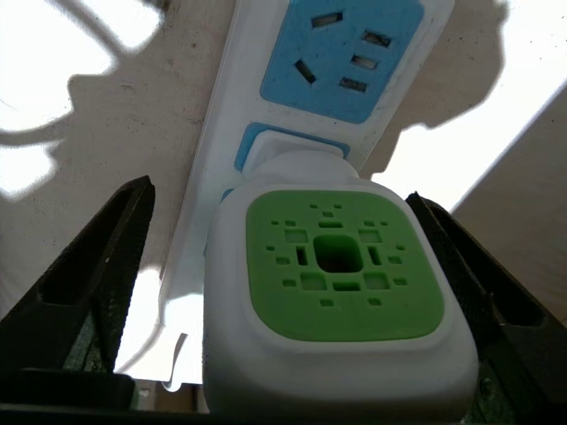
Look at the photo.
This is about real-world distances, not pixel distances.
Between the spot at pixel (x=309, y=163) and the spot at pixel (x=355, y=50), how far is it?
around 0.034 m
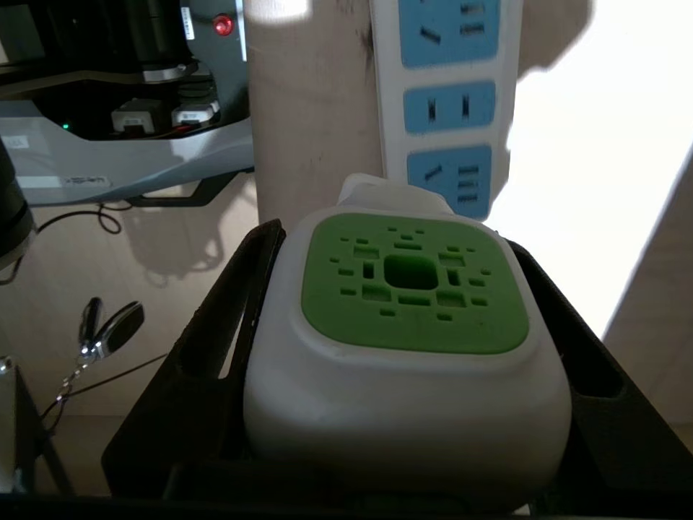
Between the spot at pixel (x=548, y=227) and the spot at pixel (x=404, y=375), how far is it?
around 0.202 m
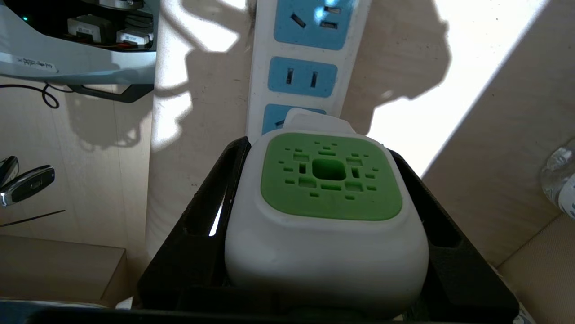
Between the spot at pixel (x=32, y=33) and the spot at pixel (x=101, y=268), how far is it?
around 1.021 m
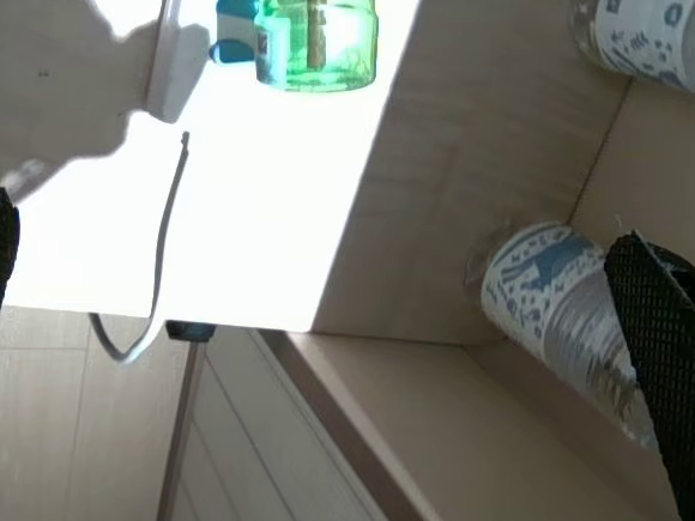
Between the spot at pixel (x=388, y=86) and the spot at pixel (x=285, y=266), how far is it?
around 0.107 m
